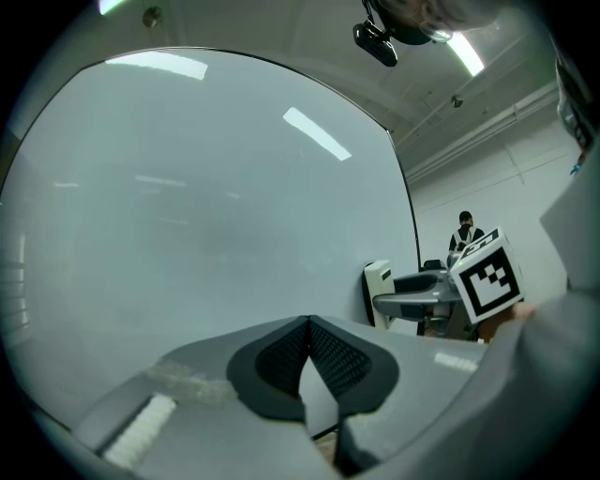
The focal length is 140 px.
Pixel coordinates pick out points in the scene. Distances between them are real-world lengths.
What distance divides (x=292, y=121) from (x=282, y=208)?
18.0 cm

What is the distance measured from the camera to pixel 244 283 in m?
0.138

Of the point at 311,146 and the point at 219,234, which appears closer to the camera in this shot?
the point at 219,234

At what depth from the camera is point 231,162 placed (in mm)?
153

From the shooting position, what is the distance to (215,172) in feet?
0.468

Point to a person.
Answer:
(465, 232)

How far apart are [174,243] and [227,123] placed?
0.180m

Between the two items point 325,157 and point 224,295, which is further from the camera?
point 325,157

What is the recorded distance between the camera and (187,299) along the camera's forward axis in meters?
0.111

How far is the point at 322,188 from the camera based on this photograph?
212 millimetres

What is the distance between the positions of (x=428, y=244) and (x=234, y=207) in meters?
3.524

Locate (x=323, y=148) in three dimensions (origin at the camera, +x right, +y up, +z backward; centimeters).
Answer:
(4.1, 17.1, -23.3)

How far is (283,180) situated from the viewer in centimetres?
18.3

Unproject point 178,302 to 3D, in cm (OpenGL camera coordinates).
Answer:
(-11.9, -6.0, -10.6)

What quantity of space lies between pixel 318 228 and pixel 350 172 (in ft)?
0.495

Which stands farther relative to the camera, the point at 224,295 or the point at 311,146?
the point at 311,146

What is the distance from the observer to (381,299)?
0.176 m

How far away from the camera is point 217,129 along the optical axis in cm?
14.9
